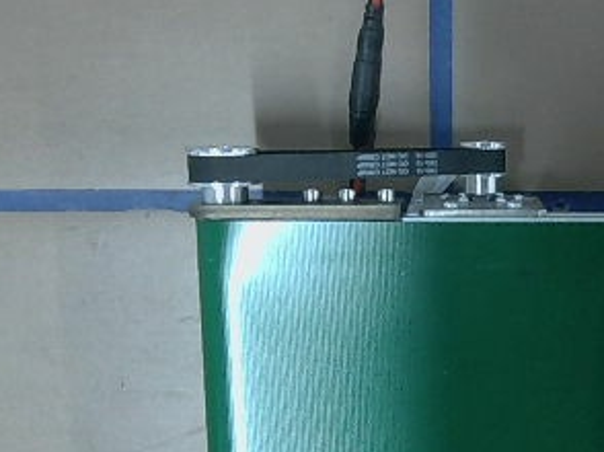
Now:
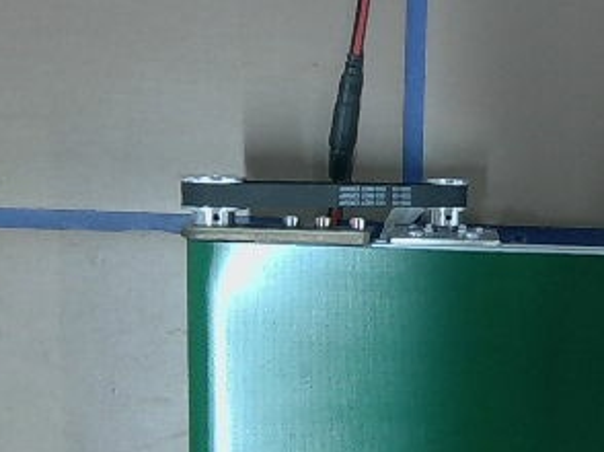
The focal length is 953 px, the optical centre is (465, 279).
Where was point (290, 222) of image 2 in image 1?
[311, 197]
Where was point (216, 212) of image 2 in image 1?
[227, 188]
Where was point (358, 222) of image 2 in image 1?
[386, 194]
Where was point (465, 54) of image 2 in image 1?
[496, 1]
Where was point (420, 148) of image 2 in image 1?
[449, 109]
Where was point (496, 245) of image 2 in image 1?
[535, 214]
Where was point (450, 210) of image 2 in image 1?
[487, 177]
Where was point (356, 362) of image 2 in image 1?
[389, 350]
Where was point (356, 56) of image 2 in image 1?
[375, 7]
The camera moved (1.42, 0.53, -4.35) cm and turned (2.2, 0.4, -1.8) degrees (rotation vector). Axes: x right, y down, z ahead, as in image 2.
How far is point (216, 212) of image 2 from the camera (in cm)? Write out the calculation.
Same point in image 1: (227, 188)
Lens distortion: small
Corrected for the turn = (227, 188) rotated by (-2.2, -0.4, 1.8) degrees = (223, 217)
Parallax in x = 223 - 216 = 7 px, too small to triangulate
Depth: about 40.8 cm
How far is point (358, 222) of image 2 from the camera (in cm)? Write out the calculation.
Same point in image 1: (386, 194)
Lens distortion: small
Corrected for the turn = (386, 194) rotated by (-2.2, -0.4, 1.8) degrees = (382, 228)
Parallax in x = 382 - 358 = 24 px
Pixels from centre = 382 - 465 = -83 px
Depth = (focal length * move right - pixels from centre * move ahead) / parallax = (953 * 1.42 - (-83) * (-4.35)) / 24 = (1353.26 - 361.05) / 24 = 992.21 / 24 = 41.3 cm
